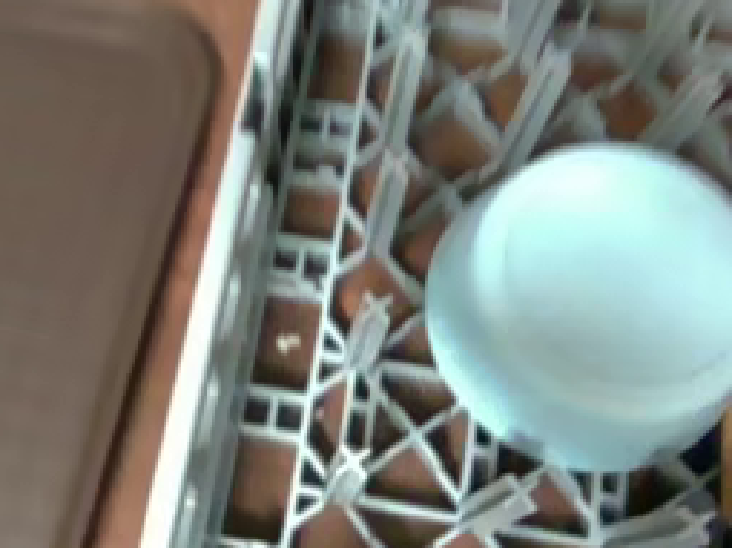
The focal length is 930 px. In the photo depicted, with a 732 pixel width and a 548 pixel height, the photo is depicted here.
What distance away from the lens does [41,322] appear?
395 mm

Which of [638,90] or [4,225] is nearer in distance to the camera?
[4,225]

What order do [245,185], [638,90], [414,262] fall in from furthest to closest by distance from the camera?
[638,90] > [414,262] > [245,185]

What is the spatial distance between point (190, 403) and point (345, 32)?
0.749 feet

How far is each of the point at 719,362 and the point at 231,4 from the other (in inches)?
11.10

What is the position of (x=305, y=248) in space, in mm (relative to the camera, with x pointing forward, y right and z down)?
(400, -27, -11)

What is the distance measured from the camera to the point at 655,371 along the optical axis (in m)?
0.31

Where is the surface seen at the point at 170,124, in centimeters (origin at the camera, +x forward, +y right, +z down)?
(43.3, -9.3, -7.1)

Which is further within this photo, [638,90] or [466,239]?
[638,90]

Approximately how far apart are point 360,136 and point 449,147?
4.0 cm

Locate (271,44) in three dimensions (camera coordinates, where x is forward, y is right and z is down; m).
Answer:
(0.337, -0.035, -0.084)

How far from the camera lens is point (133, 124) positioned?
1.417 ft

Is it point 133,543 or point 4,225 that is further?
point 4,225

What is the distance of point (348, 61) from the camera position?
0.45 meters

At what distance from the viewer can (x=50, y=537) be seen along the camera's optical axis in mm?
365

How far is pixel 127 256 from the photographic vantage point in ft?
1.34

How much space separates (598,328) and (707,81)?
12.4 centimetres

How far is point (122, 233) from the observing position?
0.41 metres

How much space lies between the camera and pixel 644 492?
38.2cm

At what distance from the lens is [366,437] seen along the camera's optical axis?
373 millimetres

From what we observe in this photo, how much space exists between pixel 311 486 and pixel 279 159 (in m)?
0.14

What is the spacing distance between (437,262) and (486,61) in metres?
0.13

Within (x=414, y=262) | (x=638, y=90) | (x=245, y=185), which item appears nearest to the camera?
(x=245, y=185)
